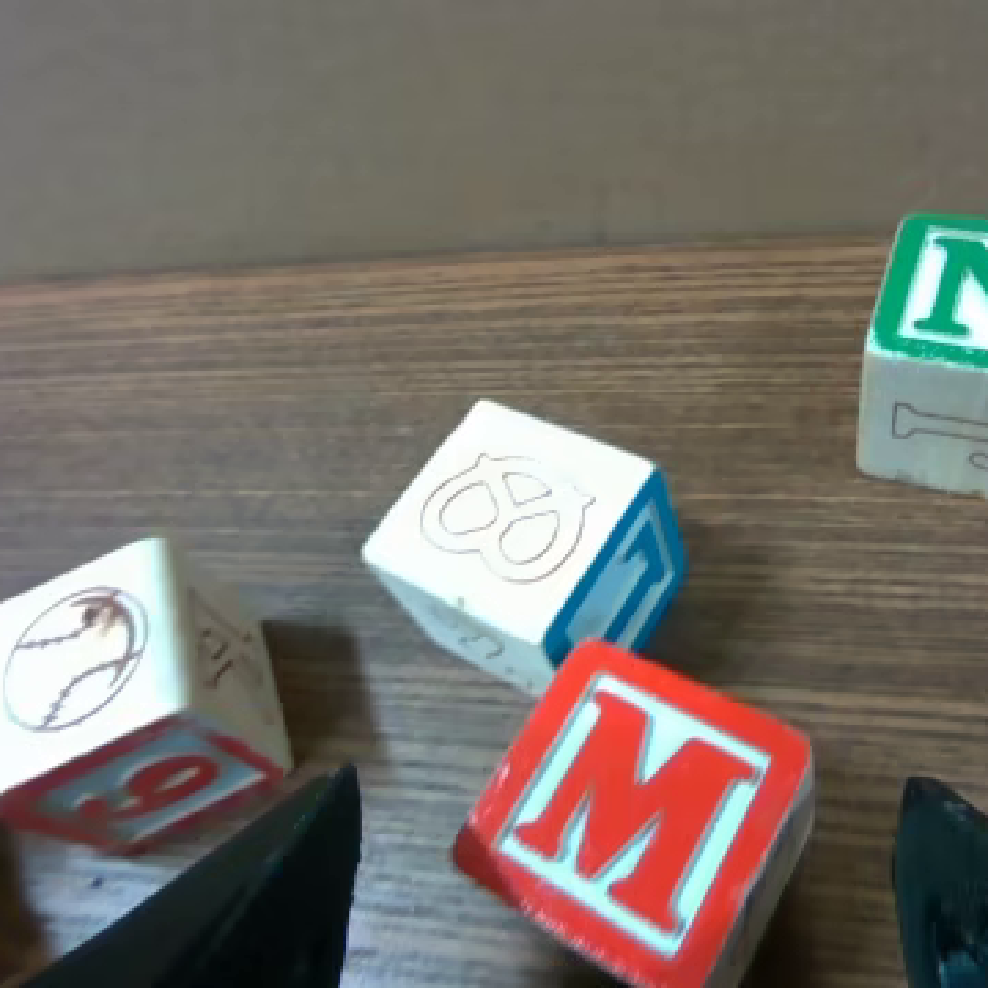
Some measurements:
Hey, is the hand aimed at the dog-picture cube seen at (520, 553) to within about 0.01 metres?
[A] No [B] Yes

A

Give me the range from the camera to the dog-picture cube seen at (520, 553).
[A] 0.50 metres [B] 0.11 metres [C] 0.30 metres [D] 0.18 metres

B

